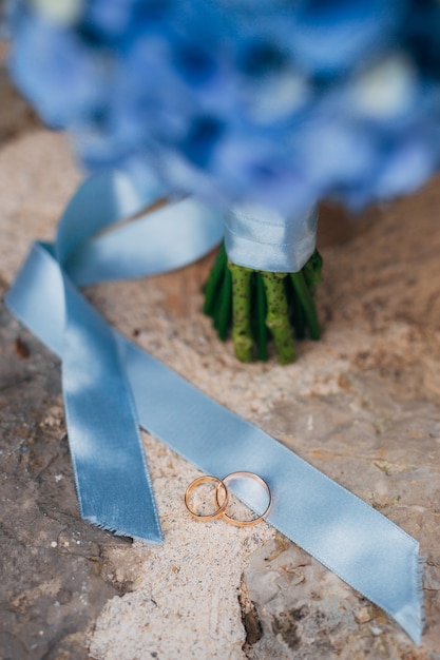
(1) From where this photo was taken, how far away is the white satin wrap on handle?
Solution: 44.5 centimetres.
